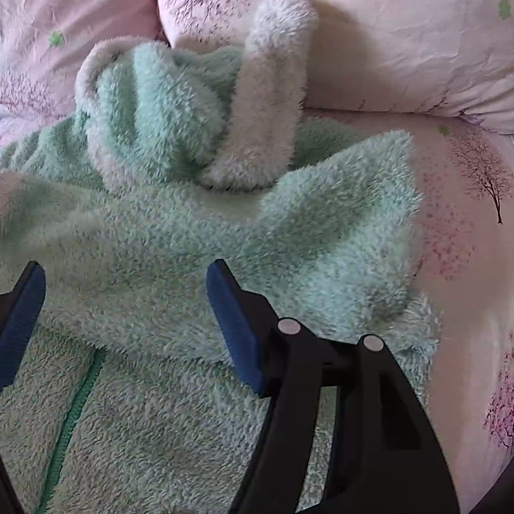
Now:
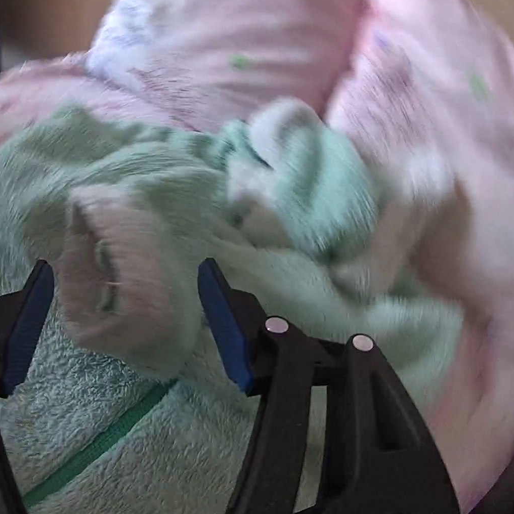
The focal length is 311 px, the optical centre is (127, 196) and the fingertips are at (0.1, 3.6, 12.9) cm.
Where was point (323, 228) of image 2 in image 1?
[156, 151]
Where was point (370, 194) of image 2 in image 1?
[193, 87]
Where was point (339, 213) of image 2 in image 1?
[162, 128]
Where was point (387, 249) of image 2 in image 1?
[259, 122]
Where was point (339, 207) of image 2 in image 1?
[158, 123]
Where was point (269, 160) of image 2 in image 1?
[92, 116]
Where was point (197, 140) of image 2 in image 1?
[59, 128]
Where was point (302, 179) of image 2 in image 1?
[118, 117]
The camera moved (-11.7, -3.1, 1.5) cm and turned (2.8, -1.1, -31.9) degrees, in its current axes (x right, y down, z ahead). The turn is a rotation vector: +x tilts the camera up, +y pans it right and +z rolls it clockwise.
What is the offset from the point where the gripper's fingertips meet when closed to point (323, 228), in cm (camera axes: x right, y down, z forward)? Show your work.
Same point in image 1: (156, 151)
Lens distortion: too large to triangulate
Depth by eye ≈ 21.6 cm
Right of the camera ≈ 15.9 cm
Down from the camera ≈ 2.6 cm
From the fingertips = (right, down, depth) - fingertips = (15.9, 2.6, 21.6) - (0.1, 3.6, 12.9) = (15.8, -1.0, 8.7) cm
Would closing now pinch that exact spot? no
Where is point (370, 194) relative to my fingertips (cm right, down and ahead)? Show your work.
Same point in image 1: (193, 87)
Lens distortion: too large to triangulate
Depth by eye ≈ 19.8 cm
Right of the camera ≈ 20.0 cm
Down from the camera ≈ -0.2 cm
From the fingertips = (right, down, depth) - fingertips = (20.0, -0.2, 19.8) - (0.1, 3.6, 12.9) = (19.9, -3.8, 6.9) cm
Would closing now pinch that exact spot? no
